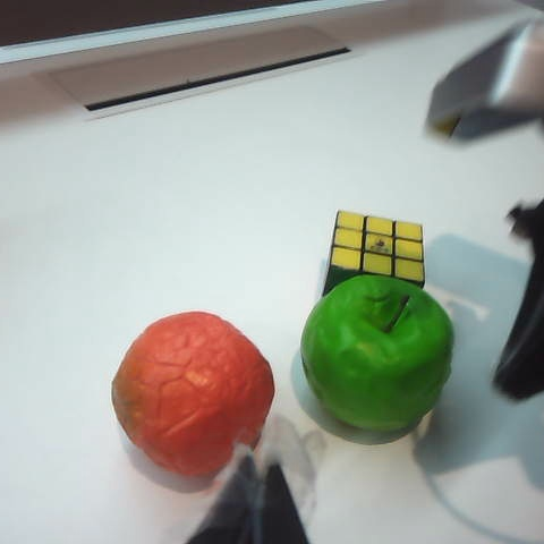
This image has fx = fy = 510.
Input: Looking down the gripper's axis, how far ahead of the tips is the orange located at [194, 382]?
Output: about 10.4 centimeters
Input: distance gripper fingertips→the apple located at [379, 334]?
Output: about 16.2 centimeters
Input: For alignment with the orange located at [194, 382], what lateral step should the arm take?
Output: left by 4.0 centimeters
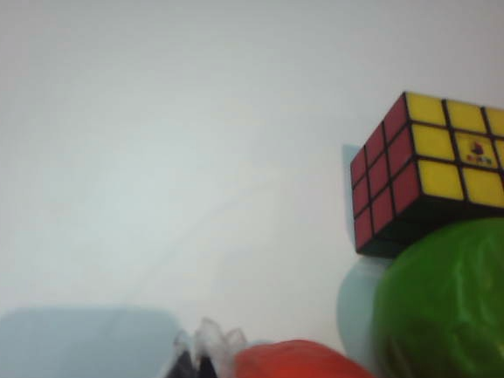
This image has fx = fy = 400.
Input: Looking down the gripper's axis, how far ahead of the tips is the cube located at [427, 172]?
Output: about 8.0 centimeters
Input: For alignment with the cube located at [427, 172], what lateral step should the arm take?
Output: right by 8.5 centimeters
